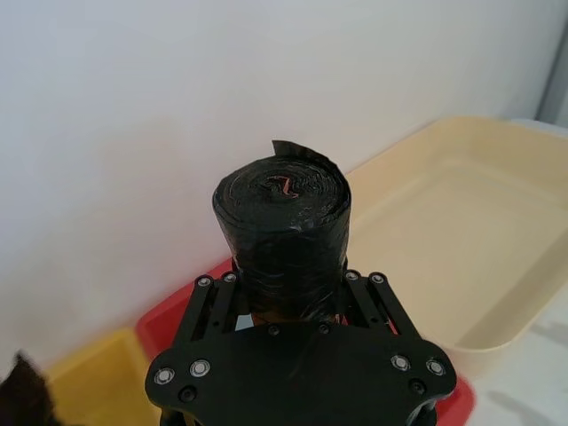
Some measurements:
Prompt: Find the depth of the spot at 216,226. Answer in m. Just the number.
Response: 0.372

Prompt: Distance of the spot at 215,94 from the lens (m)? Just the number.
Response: 0.307

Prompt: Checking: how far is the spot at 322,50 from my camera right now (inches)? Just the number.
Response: 13.8

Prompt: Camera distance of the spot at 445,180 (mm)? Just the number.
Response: 530

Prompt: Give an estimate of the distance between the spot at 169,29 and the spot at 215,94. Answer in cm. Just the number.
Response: 6.2

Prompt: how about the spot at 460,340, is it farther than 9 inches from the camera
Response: yes

